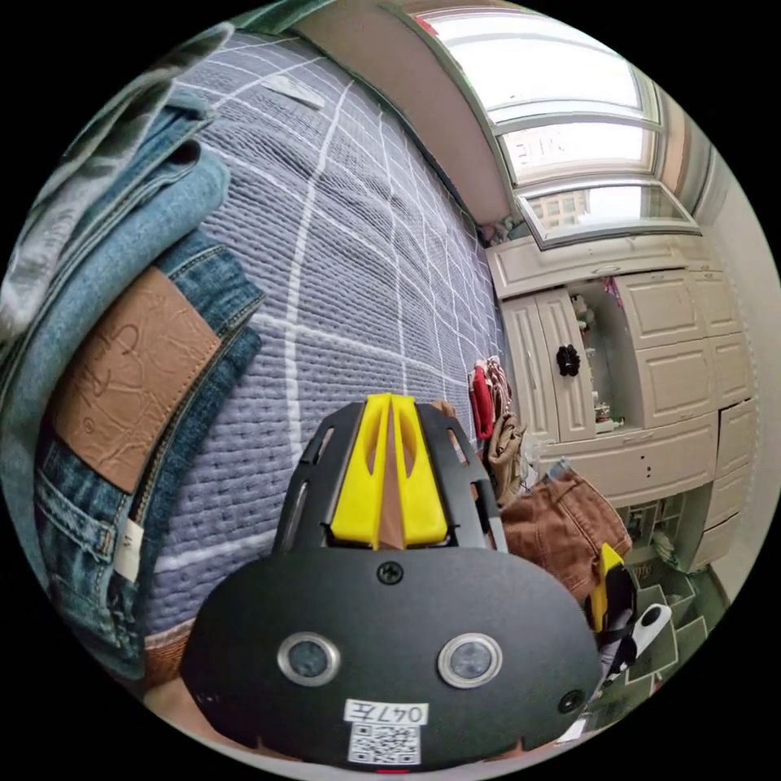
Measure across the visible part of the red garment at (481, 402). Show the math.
Physical size: about 38.5 cm
Edges: (475, 367), (488, 438)
Apparent size = sqrt((488 - 475)^2 + (438 - 367)^2) = 72 px
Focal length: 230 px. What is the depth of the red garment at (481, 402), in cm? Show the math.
Distance = focal length * physical size / apparent size = 230 * 38.5 / 72 = 123.0 cm
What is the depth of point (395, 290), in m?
0.589
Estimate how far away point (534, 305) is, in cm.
218.0
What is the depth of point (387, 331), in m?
0.529
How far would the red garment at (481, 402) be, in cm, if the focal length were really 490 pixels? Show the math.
Distance = focal length * physical size / apparent size = 490 * 38.5 / 72 = 262.0 cm
